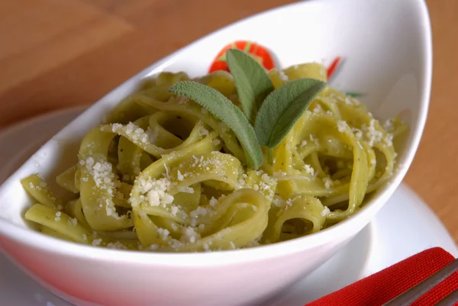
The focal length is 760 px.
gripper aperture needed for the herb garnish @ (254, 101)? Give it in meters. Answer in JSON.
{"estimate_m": 0.059}
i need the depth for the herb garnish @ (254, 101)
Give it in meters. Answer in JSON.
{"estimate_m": 0.356}
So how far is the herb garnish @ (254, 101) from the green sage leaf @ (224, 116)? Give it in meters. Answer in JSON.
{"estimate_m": 0.042}
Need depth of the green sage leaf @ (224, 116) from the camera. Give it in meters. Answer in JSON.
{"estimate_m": 0.318}
